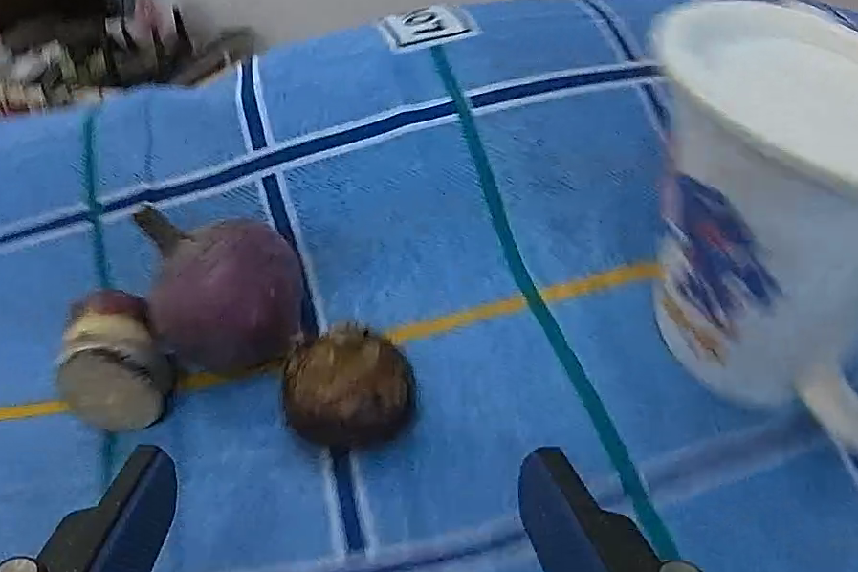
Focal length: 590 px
Determine whether the small brown fruit @ (350,388) is wider than 8 cm.
=> No
Which is the more distant of the purple round fruit @ (229,293) and the white printed mug? Reply in plain English.
=> The purple round fruit is more distant.
distance camera the small brown fruit @ (350,388)
Reply in plain English.
=> 16.3 cm from the camera.
